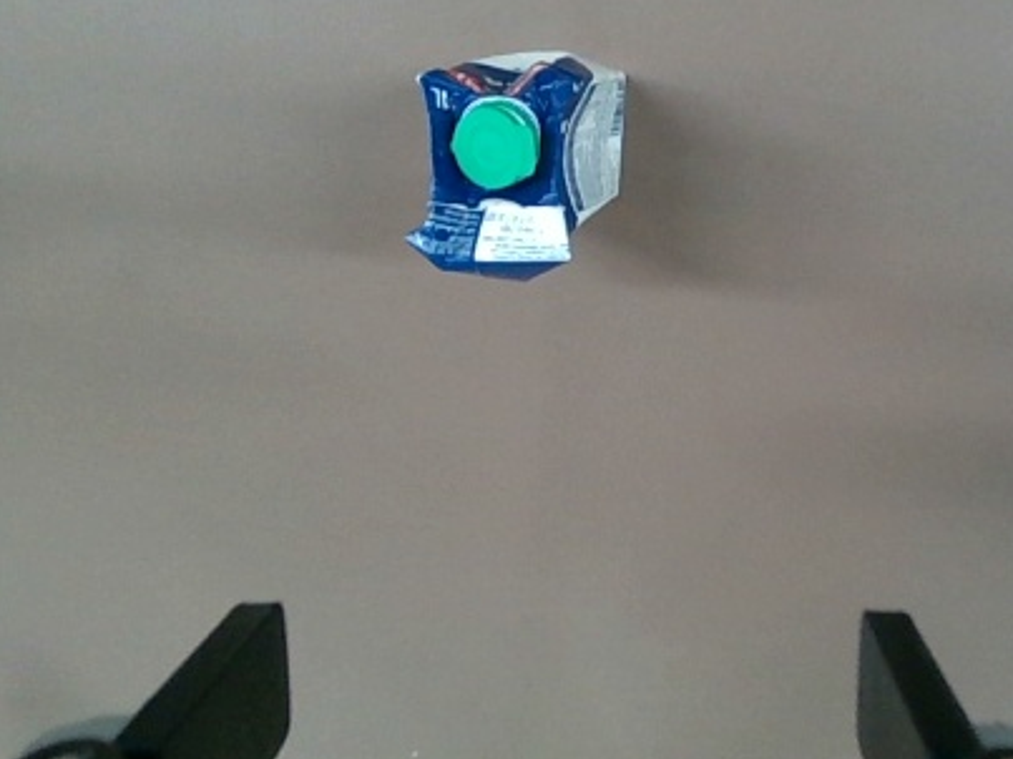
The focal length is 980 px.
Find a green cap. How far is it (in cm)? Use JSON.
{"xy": [493, 144], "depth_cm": 35.8}
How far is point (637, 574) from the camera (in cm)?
61.8
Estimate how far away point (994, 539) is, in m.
0.599
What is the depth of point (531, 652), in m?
0.636
